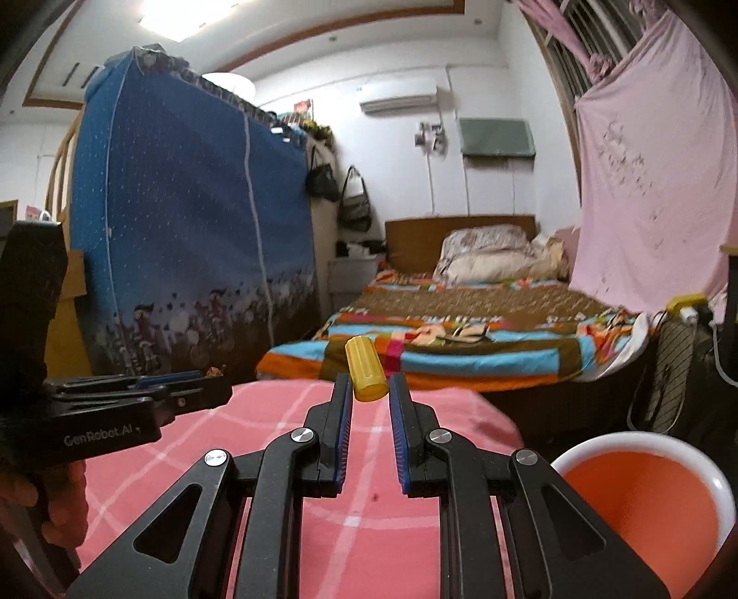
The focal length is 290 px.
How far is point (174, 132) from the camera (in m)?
0.742
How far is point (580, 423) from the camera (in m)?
0.554
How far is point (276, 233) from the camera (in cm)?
148.3
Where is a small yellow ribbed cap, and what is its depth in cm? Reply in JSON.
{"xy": [365, 367], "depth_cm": 12.1}
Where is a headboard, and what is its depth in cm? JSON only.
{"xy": [413, 240], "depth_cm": 248.9}
